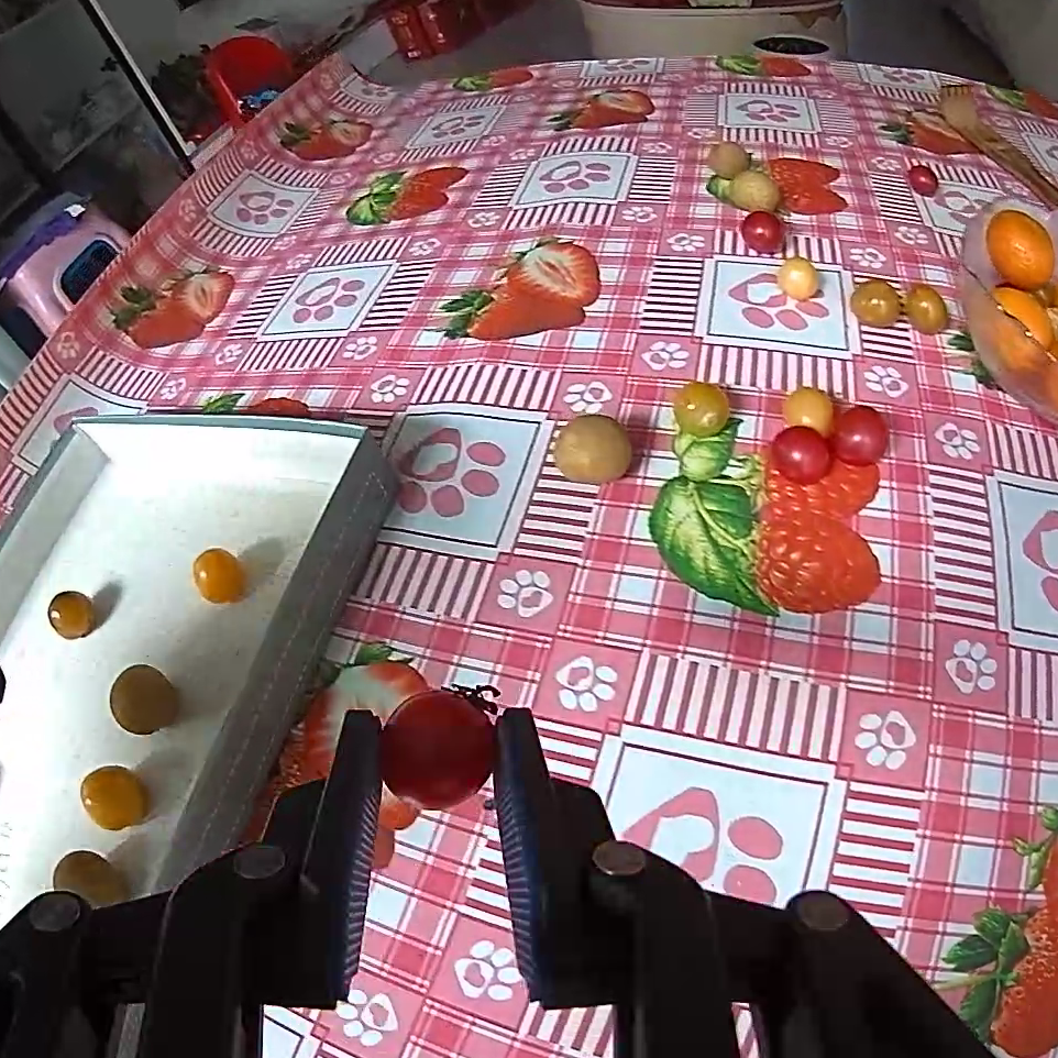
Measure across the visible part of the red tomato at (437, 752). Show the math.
Actual size ≈ 2.1 cm
Endpoints: (437, 690), (437, 807)
Size in the image = 807 − 690 = 117 px
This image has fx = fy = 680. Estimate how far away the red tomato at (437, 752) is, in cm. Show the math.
Distance from the camera = focal length × actual size / size in the image = 680 × 2.1 / 117 = 12.2 cm
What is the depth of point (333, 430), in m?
0.258
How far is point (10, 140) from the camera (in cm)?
123.9
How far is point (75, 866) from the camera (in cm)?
20.1
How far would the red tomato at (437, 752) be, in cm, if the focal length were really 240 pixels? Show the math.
Distance from the camera = focal length × actual size / size in the image = 240 × 2.1 / 117 = 4.3 cm
